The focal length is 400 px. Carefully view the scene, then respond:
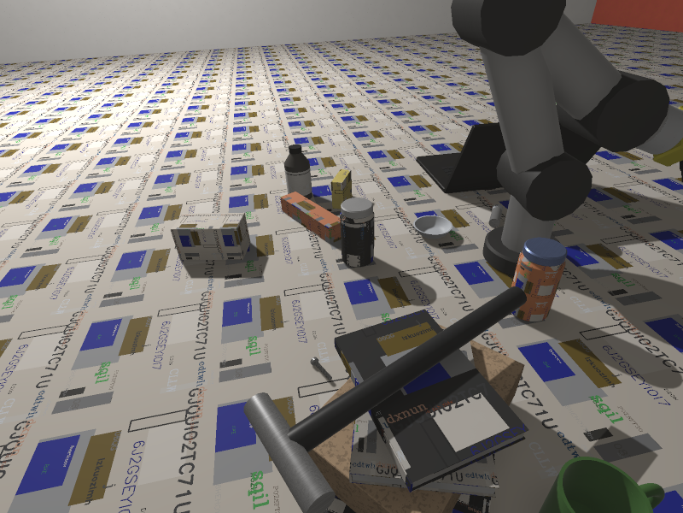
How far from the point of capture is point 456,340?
0.42 metres

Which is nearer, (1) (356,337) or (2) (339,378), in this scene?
(1) (356,337)

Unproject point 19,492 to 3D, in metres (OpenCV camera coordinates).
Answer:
(-0.345, 0.253, 0.427)

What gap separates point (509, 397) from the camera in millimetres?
443

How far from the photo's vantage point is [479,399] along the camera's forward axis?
1.262 feet

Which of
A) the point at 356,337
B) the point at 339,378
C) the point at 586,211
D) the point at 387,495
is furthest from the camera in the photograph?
the point at 586,211

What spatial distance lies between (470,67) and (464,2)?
2062 millimetres

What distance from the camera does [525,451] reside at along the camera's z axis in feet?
1.45

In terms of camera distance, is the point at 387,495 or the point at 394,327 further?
the point at 394,327

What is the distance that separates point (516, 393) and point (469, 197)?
562 mm

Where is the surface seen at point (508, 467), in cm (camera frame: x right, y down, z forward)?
(18.0, 22.6, 42.9)

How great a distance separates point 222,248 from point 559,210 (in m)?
0.59

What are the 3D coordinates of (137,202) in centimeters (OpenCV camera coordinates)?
(-51.5, -13.7, 100.8)

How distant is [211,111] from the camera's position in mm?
1730

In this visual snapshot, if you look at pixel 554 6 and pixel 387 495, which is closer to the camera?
pixel 387 495

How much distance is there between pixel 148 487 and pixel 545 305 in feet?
1.82

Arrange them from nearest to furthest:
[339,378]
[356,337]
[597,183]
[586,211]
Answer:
[356,337]
[339,378]
[586,211]
[597,183]

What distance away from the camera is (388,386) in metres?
0.38

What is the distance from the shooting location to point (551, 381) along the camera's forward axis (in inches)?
20.33

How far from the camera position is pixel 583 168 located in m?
0.59

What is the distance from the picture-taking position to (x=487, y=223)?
85.3cm

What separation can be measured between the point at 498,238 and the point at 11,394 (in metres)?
0.79

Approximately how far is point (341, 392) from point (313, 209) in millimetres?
490
